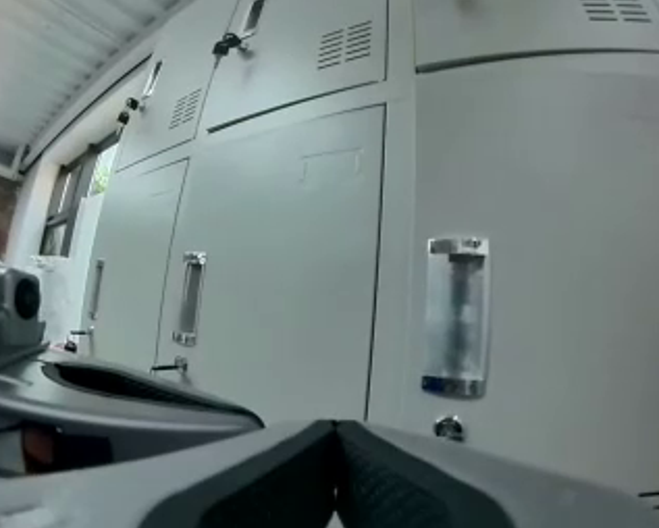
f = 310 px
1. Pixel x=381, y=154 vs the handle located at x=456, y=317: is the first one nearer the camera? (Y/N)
N
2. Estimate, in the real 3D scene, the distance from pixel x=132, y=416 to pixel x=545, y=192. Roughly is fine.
roughly 0.27 m
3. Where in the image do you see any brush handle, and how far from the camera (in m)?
This photo doesn't show any brush handle.
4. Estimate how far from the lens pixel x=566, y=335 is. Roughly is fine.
roughly 0.18 m
